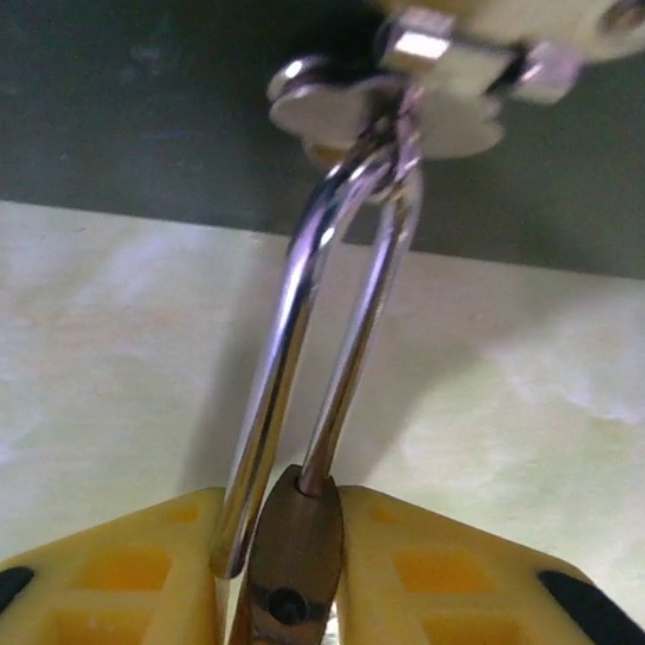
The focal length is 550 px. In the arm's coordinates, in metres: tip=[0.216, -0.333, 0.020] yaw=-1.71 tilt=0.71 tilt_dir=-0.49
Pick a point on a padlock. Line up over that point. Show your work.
Padlock: at (300, 552)
Where the gripper would land: (281, 481)
Offset right in the picture ≈ -0.003 m
Offset up in the picture ≈ -0.006 m
Picture right, in the arm's axes = (cos(yaw), sin(yaw)) = (cos(-1.71), sin(-1.71)) = (-0.139, -0.990)
Picture up, in the arm's axes = (-sin(yaw), cos(yaw)) = (0.990, -0.139)
Move = offset right × picture right + offset up × picture up = -0.003 × (-0.139, -0.990) + (-0.006) × (0.990, -0.139) = (-0.006, 0.004) m
New position = tip + move = (0.216, -0.333) + (-0.006, 0.004) = (0.210, -0.329) m
Distance to move = √((-0.006)² + 0.004²) = 0.007 m
Lined up already (within 0.02 m)? 0.007 < 0.02, so yes
